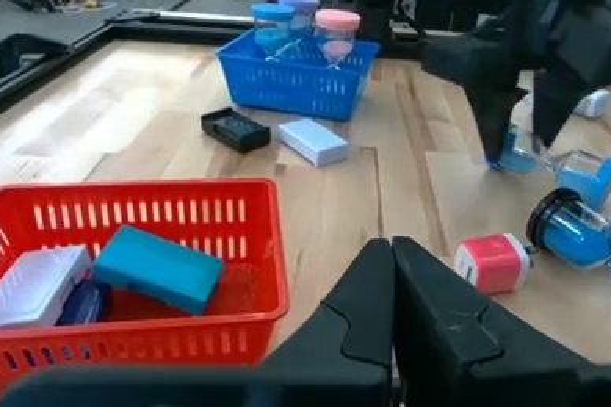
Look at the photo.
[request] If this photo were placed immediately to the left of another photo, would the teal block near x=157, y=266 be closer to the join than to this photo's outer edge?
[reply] no
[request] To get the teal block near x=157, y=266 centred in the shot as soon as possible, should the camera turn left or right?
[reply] left
